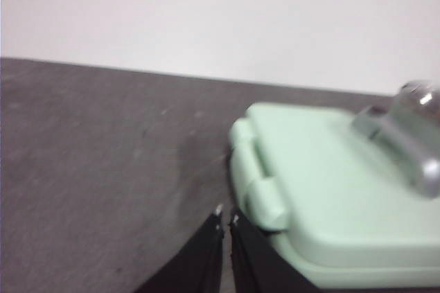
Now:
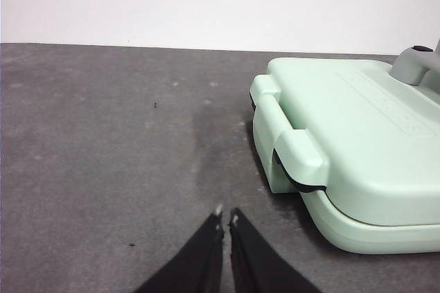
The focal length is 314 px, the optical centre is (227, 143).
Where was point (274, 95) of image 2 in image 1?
[251, 140]
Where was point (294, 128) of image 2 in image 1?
[264, 174]
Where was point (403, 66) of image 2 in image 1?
[361, 124]
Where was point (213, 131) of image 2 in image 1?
[196, 164]
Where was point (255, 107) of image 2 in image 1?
[233, 149]
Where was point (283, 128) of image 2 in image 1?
[254, 177]
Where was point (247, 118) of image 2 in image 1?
[227, 152]
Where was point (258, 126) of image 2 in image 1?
[234, 167]
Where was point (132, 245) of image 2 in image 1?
[119, 270]
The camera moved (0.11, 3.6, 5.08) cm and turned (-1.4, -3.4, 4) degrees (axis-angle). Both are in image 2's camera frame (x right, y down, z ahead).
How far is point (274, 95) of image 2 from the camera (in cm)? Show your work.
In image 1: (251, 140)
Lens distortion: small
With the camera's turn undone = (251, 140) rotated by (1.4, 3.4, -4) degrees = (269, 130)
Shift in y = 130 - 95 = 35 px
Pixels from centre = 130 - 143 = -13 px
Depth = (focal length * move down - pixels from centre * move ahead) / shift = (314 * 3.6 - (-13) * 5.08) / 35 = (1130.4 - (-66.04)) / 35 = 1196.44 / 35 = 34.2 cm
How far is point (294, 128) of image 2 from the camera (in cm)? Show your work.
In image 1: (264, 174)
Lens distortion: small
With the camera's turn undone = (264, 174) rotated by (1.4, 3.4, -4) degrees = (285, 163)
Shift in y = 163 - 128 = 35 px
Pixels from centre = 163 - 143 = 20 px
Depth = (focal length * move down - pixels from centre * move ahead) / shift = (314 * 3.6 - 20 * 5.08) / 35 = (1130.4 - 101.6) / 35 = 1028.8 / 35 = 29.4 cm
